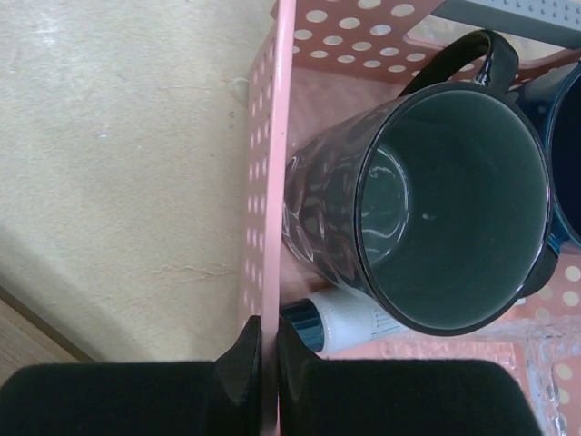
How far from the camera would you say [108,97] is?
0.599 ft

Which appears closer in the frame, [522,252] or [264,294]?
[264,294]

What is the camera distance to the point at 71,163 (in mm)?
179

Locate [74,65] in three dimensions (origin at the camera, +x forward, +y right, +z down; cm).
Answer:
(17.7, -9.9, -7.0)

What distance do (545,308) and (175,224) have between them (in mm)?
230

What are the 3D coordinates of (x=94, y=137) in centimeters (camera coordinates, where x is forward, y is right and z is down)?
(18.2, -9.2, -3.8)

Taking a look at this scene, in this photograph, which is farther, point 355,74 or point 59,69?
point 355,74

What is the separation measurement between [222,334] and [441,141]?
0.144 m

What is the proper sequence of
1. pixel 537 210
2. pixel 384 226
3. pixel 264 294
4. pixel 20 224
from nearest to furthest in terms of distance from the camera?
pixel 264 294 < pixel 537 210 < pixel 20 224 < pixel 384 226

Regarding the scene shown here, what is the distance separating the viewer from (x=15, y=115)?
17.0cm

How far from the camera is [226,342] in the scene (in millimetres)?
208

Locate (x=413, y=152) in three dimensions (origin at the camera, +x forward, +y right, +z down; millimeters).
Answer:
(194, 60, -32)

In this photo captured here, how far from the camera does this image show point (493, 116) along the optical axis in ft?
0.499

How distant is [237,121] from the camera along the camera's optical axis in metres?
0.205

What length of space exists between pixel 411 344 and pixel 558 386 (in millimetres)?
94

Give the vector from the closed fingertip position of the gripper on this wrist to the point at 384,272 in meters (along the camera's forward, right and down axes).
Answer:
(0.050, 0.054, -0.011)

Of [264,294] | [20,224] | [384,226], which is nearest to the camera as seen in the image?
[264,294]

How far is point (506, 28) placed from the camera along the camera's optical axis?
16.6cm

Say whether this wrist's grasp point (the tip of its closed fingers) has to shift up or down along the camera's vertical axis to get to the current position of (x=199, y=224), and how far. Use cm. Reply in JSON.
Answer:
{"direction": "up", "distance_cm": 3.4}

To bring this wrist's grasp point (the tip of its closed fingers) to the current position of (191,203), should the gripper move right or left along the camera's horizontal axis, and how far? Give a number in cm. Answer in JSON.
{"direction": "left", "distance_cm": 4.3}

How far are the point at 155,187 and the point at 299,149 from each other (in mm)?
74

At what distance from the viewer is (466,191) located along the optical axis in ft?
0.589

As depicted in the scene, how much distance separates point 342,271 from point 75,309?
12.9cm

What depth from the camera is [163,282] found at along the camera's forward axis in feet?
0.642

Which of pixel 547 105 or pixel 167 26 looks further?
pixel 167 26

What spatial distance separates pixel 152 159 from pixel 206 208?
36mm

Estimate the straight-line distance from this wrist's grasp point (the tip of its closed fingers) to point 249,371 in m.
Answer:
0.061
